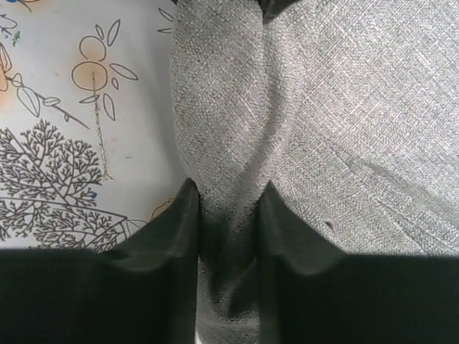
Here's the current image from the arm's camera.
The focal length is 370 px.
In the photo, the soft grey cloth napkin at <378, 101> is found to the right of the gripper.
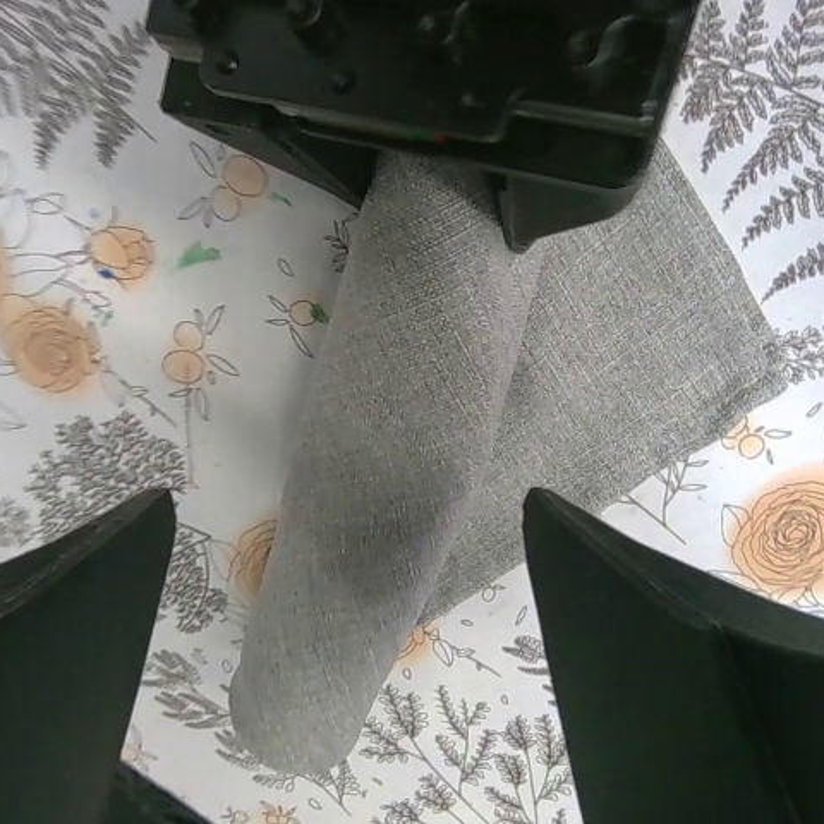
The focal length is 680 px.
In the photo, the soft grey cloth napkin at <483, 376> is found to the right of the gripper.
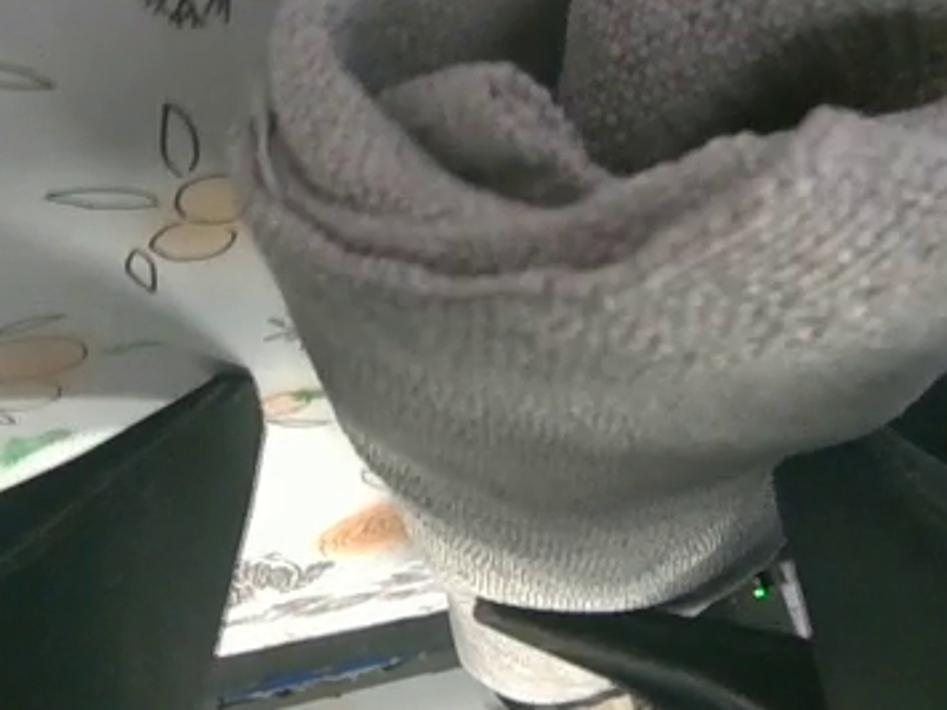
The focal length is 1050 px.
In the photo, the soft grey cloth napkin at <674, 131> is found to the right of the gripper.
